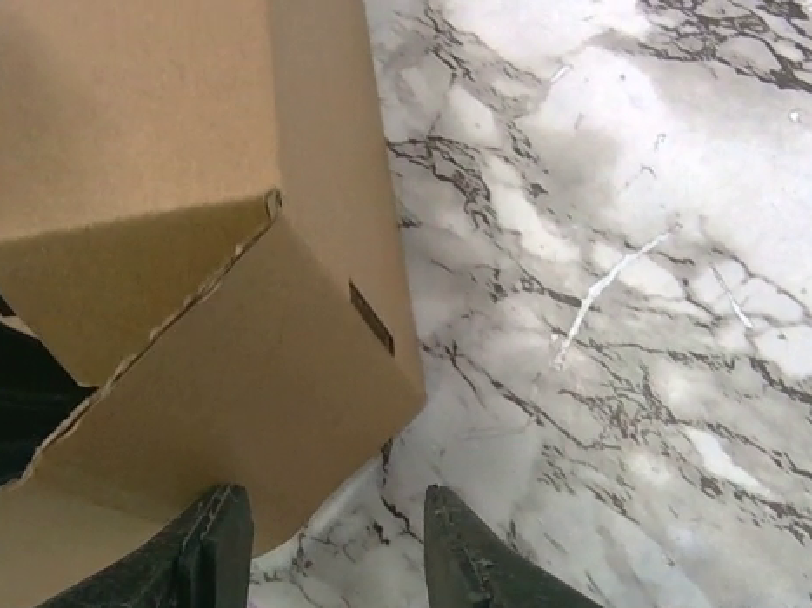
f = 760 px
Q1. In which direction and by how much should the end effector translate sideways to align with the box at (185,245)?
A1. left by 2.1 cm

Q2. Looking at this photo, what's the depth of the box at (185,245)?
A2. 11.3 cm

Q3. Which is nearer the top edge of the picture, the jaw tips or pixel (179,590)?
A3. the jaw tips

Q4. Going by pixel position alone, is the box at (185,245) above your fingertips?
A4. yes

